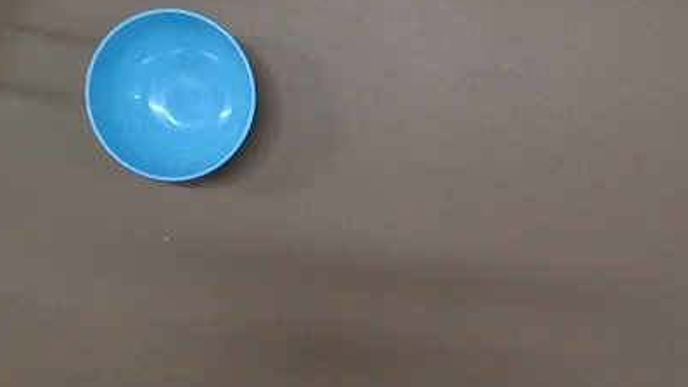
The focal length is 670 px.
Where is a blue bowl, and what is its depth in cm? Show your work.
Position in the image: (168, 75)
Edges: (109, 34), (231, 156)
Apparent size = sqrt((231 - 109)^2 + (156 - 34)^2) = 173 px
Actual size ≈ 13.3 cm
Distance = focal length * actual size / apparent size = 670 * 13.3 / 173 = 51.5 cm
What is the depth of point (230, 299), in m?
0.58
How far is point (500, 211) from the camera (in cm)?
57.8
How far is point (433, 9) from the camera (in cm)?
56.6
